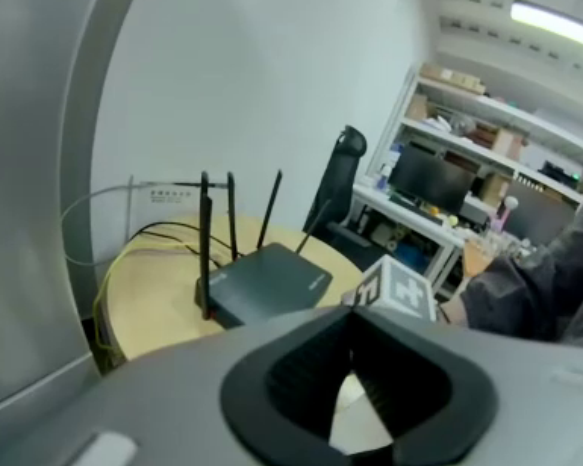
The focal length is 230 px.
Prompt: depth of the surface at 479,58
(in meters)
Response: The surface at 479,58 sits about 1.35 m away.

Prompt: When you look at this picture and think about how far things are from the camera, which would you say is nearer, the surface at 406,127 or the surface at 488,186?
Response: The surface at 488,186 is closer.

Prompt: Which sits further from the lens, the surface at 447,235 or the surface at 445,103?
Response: I think the surface at 445,103.

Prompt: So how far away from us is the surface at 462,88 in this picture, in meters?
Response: Its depth is about 1.22 m.

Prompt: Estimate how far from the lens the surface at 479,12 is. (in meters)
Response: Its depth is about 1.01 m.

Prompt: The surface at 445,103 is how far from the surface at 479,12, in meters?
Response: Straight line: 0.99 m.

